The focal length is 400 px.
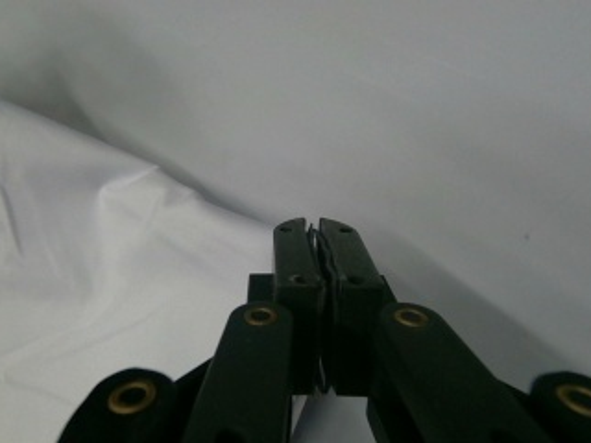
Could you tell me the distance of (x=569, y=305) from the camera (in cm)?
11.2

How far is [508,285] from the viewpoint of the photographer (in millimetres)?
119

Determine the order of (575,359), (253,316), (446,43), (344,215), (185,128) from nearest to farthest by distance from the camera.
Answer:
1. (253,316)
2. (575,359)
3. (344,215)
4. (446,43)
5. (185,128)

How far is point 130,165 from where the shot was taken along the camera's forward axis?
0.579ft

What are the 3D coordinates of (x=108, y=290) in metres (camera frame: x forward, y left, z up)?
(0.171, 0.083, -0.031)

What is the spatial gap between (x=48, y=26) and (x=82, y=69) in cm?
9.1

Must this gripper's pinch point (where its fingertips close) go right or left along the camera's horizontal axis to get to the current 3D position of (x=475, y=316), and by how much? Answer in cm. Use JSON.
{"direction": "right", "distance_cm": 4.9}

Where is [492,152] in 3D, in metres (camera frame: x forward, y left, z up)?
(0.140, -0.066, 0.024)

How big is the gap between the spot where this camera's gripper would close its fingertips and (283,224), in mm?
8

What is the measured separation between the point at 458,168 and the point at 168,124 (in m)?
0.137

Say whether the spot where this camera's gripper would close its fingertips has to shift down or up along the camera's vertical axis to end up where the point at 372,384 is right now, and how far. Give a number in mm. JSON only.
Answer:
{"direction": "down", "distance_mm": 24}

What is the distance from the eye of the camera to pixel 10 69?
29.1 cm

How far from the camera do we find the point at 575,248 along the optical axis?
0.118m

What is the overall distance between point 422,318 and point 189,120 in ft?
0.524

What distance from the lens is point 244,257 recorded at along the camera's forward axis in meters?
0.151

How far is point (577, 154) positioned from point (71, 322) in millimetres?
204

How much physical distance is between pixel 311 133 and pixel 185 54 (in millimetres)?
104

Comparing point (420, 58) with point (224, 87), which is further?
point (224, 87)

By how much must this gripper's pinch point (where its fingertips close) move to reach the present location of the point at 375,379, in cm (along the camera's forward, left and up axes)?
(-4.0, -1.2, -2.2)

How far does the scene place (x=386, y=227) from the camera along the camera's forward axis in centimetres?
13.9

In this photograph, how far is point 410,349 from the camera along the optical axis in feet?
0.212

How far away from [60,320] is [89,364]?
1.08 inches

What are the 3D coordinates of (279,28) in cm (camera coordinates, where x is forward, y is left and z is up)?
(20.6, 0.8, 9.9)

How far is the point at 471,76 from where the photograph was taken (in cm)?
15.7

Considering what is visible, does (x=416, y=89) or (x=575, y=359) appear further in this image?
(x=416, y=89)

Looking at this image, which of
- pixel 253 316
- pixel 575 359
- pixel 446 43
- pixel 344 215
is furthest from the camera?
pixel 446 43
